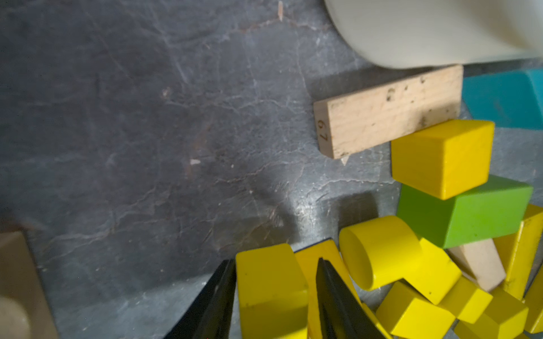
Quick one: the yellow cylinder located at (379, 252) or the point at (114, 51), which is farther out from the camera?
the yellow cylinder located at (379, 252)
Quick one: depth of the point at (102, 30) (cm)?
6.4cm
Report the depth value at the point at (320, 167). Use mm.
100mm
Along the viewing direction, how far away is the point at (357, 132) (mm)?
85mm
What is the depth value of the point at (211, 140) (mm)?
82mm
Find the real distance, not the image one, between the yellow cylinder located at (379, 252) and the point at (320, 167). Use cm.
4.9cm
